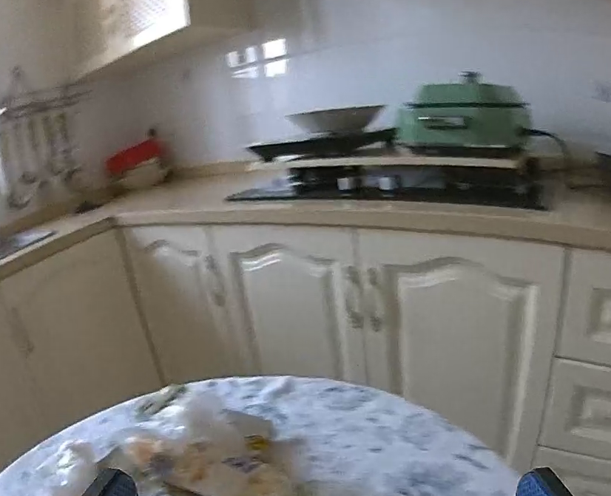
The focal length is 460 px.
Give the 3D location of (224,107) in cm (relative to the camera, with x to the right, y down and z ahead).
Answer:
(-30.9, -55.1, 169.4)

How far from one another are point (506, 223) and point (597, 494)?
2.122ft

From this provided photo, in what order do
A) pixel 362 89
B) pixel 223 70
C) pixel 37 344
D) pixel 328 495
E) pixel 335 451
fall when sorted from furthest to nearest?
pixel 223 70
pixel 362 89
pixel 37 344
pixel 335 451
pixel 328 495

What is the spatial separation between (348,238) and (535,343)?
417 millimetres

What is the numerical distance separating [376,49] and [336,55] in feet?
0.457

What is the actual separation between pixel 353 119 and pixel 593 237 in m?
0.619

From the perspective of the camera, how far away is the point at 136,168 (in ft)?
5.878

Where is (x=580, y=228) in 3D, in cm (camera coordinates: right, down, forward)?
(44.5, -5.0, 65.3)

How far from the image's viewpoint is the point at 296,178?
47.87 inches

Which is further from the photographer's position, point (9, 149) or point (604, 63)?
point (9, 149)

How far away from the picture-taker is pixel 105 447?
412 millimetres

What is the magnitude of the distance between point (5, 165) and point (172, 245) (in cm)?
91.4

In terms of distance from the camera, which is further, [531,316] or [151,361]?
[151,361]

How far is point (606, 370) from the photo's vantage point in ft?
2.246

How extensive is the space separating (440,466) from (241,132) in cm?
153.3

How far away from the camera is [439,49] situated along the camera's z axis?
3.985 ft

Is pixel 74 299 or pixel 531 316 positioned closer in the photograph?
pixel 531 316

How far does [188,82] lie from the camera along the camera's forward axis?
1.747 m

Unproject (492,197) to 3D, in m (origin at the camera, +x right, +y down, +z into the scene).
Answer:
(0.369, -0.112, 0.860)

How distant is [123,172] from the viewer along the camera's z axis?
5.893 ft

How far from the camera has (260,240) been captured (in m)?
1.030

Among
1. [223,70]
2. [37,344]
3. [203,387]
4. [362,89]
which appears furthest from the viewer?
[223,70]

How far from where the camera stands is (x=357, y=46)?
1346 millimetres
